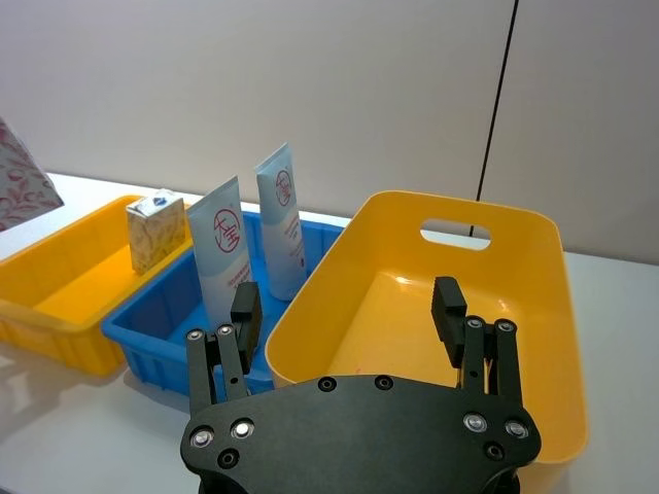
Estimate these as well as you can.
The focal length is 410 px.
The spot at pixel <34, 84>: less than 100cm from camera?
yep
What's the camera depth reading for the spot at pixel <526, 470> (centimeters)?
18.6cm or so.
From the camera, how far is the spot at pixel <490, 293> (centimeters)?
I'd say 43.4cm.
What is the distance between the camera and the spot at pixel <172, 382> (centimeters)?
The spot at pixel <172, 382> sits about 35.1cm away.
Depth to the spot at pixel <369, 51>, please. (Unit: centimeters)
Approximately 49.5cm.
How far does the camera sit from the spot at pixel <331, 322> (centimeters)?
36.3cm from the camera.
how far away is the spot at pixel <418, 86> from the camera in this shot
(Unit: centimeters)
It's about 49.5cm away.
